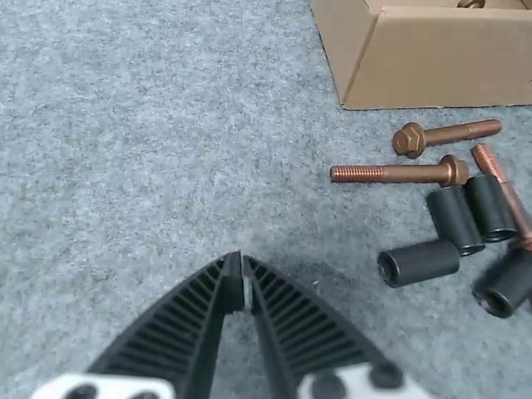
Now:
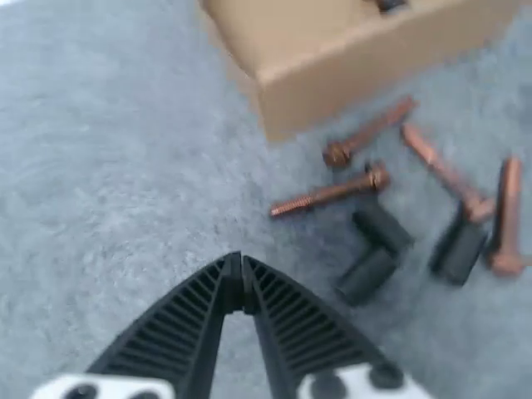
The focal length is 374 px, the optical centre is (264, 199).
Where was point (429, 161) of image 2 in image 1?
[501, 182]
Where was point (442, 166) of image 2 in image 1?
[513, 191]
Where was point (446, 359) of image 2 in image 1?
[476, 388]
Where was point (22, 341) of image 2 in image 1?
out of view
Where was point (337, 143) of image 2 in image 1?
[418, 125]
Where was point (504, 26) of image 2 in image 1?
out of view
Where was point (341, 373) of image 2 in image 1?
on the gripper
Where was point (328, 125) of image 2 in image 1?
[404, 114]
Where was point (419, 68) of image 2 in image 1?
[509, 97]
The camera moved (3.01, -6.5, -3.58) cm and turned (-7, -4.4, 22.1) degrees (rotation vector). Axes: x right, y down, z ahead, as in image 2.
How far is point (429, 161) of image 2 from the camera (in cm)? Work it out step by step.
Match in image 1: (501, 182)
Lens distortion: small
Corrected for the turn = (501, 182) rotated by (7, 4.4, -22.1) degrees = (515, 33)
Parallax in y = 33 − 161 = -128 px
Pixels from centre = 33 − 199 = -166 px
Depth = (focal length × move down − pixels from centre × move ahead) / parallax = (374 × (-6.5) − (-166) × (-3.58)) / (-128) = (-2431 − 594.28) / (-128) = -3025.28 / (-128) = 23.6 cm
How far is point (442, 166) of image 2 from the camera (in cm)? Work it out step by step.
Match in image 1: (513, 191)
Lens distortion: small
Corrected for the turn = (513, 191) rotated by (7, 4.4, -22.1) degrees = (531, 37)
Parallax in y = 37 − 166 = -129 px
Pixels from centre = 37 − 199 = -162 px
Depth = (focal length × move down − pixels from centre × move ahead) / parallax = (374 × (-6.5) − (-162) × (-3.58)) / (-129) = (-2431 − 579.96) / (-129) = -3010.96 / (-129) = 23.3 cm
